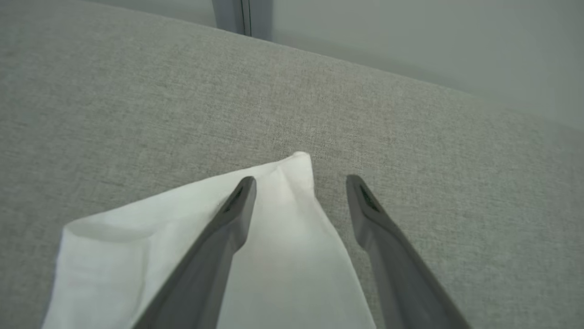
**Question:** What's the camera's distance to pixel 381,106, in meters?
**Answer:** About 0.17 m.

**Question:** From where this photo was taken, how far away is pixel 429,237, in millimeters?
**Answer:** About 144 mm.

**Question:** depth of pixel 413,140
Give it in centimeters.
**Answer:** About 17 cm.

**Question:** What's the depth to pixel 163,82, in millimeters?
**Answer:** About 146 mm.

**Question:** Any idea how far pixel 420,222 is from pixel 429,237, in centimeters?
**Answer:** About 1 cm.

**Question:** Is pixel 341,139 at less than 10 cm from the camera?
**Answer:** No.

